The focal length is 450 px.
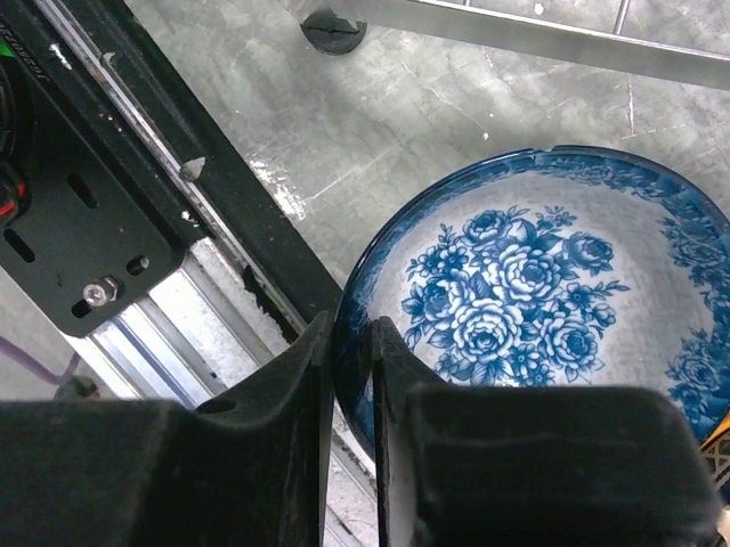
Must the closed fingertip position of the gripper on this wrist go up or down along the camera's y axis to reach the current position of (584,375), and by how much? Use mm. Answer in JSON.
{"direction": "down", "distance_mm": 22}

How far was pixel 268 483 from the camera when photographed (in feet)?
0.18

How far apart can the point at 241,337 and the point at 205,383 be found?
0.03 m

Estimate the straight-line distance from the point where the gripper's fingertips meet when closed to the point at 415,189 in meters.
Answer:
0.06

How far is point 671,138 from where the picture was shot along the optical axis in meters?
0.16

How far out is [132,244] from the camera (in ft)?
0.59

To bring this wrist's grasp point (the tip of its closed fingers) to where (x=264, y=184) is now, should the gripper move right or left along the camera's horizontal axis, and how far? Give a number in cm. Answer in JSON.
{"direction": "left", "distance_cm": 4.1}

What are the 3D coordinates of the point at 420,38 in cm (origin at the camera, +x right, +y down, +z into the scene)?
(1.7, -8.2, 15.8)

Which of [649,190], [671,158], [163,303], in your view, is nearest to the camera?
[649,190]

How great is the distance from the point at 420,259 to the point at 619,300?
0.243ft

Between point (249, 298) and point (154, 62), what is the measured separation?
101 mm

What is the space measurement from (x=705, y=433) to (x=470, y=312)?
0.08 m

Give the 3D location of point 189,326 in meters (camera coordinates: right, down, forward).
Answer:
(-0.082, 0.025, 0.199)

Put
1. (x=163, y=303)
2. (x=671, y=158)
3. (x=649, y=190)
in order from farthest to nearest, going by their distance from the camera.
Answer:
(x=163, y=303), (x=671, y=158), (x=649, y=190)

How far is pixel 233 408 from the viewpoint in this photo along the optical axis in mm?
74

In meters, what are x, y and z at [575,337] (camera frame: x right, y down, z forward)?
(0.074, 0.025, 0.164)

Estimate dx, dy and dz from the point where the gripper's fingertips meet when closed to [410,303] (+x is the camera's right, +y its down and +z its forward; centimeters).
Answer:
(1.6, -0.5, 0.6)

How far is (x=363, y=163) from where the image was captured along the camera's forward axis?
0.17 metres

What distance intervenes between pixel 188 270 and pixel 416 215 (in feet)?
0.35

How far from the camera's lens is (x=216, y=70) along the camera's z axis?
16.8cm

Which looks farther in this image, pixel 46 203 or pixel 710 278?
pixel 46 203

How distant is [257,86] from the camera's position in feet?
0.55

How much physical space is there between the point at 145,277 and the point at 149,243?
15 mm

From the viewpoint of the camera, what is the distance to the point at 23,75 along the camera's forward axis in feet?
0.54

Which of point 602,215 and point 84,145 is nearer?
point 602,215

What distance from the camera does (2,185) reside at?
0.567 ft
